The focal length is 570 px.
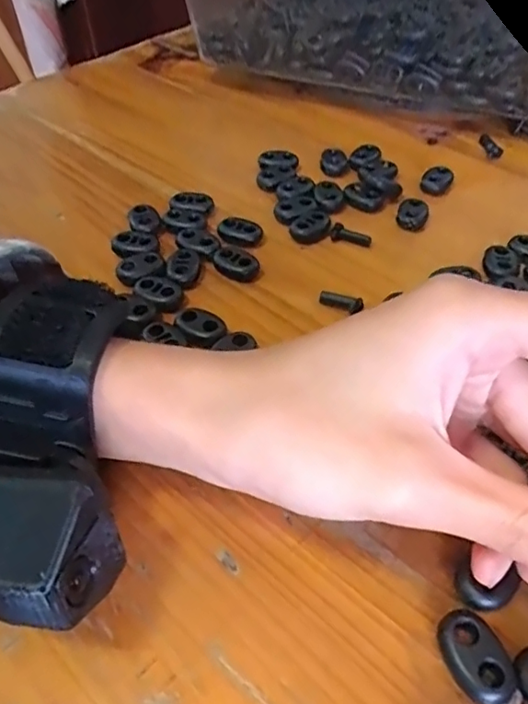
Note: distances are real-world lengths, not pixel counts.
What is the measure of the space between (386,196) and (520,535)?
0.20 meters

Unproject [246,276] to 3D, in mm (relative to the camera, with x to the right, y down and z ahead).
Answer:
(-8, -34, 252)

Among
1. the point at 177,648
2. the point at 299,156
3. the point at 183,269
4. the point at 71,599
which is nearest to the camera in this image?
the point at 71,599

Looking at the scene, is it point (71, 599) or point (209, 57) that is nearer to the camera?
point (71, 599)

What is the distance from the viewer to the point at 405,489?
0.415ft

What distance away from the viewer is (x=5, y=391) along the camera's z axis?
0.16 meters

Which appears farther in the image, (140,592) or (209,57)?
(209,57)

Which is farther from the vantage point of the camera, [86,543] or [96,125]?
[96,125]

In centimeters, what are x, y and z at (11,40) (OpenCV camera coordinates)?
(-69.6, -85.9, 155.4)

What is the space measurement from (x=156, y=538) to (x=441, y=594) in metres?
0.09

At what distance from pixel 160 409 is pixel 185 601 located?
2.24 inches

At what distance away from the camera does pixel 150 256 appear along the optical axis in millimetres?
254

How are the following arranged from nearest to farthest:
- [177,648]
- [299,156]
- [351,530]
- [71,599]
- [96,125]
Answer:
[71,599]
[177,648]
[351,530]
[299,156]
[96,125]

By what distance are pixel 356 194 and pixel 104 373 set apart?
189 millimetres

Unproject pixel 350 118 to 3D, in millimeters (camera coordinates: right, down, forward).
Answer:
(56, -152, 366)

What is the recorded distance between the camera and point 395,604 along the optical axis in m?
0.16

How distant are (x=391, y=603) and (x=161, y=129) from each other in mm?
322

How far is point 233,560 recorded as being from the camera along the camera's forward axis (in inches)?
6.66

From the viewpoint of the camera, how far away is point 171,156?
37.6cm

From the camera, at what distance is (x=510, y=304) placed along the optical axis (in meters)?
0.13

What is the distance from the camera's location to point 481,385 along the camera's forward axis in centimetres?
14.6

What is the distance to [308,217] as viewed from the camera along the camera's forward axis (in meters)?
0.28
